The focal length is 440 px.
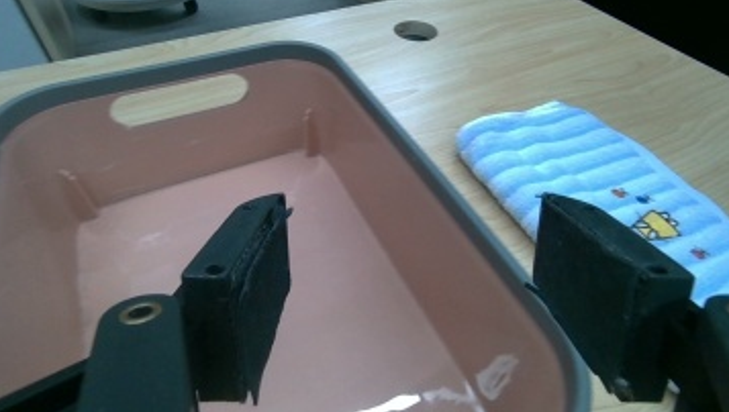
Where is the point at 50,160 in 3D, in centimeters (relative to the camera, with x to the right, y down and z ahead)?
(-18.2, -2.7, 25.4)

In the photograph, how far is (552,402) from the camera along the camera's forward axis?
162 mm

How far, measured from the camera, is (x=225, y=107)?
294 mm

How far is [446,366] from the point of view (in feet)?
0.757

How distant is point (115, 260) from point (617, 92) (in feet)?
1.465

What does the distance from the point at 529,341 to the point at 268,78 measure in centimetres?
22.3

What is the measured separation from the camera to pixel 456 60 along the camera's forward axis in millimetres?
451

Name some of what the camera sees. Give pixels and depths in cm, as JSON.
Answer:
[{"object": "folded blue striped towel", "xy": [607, 174], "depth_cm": 31.7}]

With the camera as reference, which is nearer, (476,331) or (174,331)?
(174,331)

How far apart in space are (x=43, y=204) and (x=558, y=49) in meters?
0.484

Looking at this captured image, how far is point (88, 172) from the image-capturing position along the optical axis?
276 millimetres

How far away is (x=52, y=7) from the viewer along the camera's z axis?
1375 millimetres

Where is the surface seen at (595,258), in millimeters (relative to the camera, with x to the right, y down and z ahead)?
(41, 9, 79)

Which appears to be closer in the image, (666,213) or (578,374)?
(578,374)

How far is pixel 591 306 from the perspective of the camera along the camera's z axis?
80mm

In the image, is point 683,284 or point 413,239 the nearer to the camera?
point 683,284

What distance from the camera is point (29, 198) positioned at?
0.231 m

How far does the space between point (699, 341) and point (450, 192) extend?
0.138 m
